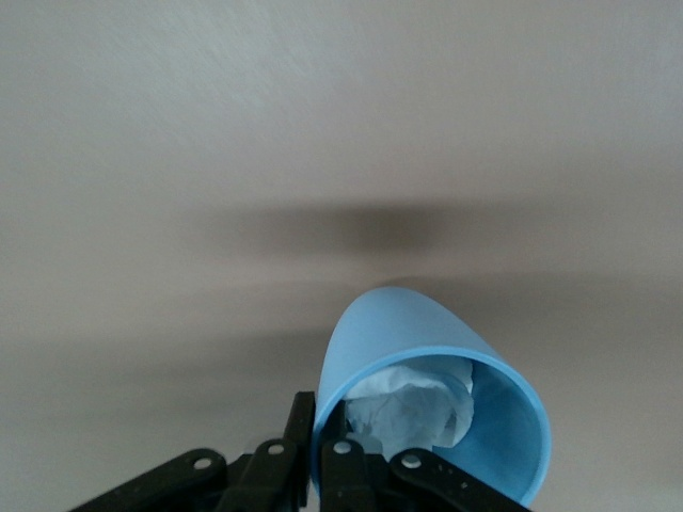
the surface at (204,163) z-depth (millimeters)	238
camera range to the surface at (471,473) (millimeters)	170
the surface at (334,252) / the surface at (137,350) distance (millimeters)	145
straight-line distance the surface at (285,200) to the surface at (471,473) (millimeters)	171
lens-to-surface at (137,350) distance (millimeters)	269
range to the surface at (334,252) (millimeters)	260
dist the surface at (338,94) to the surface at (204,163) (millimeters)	87
